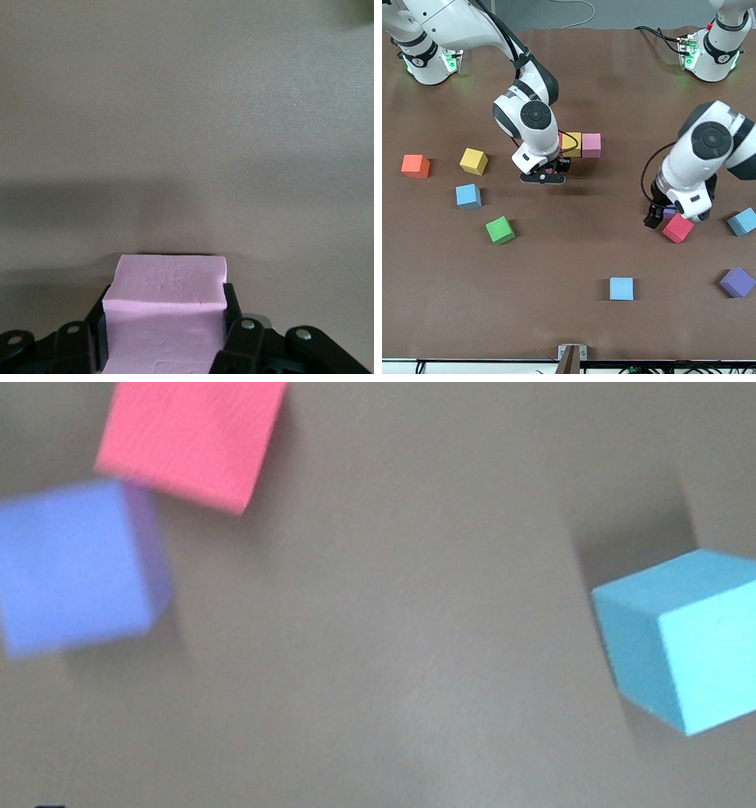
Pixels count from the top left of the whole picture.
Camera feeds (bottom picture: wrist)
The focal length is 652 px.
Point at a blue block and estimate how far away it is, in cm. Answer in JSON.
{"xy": [706, 640], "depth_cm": 28.2}
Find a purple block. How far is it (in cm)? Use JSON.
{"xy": [68, 564], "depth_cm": 26.0}
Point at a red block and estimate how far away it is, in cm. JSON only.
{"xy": [196, 406], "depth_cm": 24.8}
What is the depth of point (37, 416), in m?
0.304
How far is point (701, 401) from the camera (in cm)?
31.9
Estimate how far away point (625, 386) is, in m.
0.315
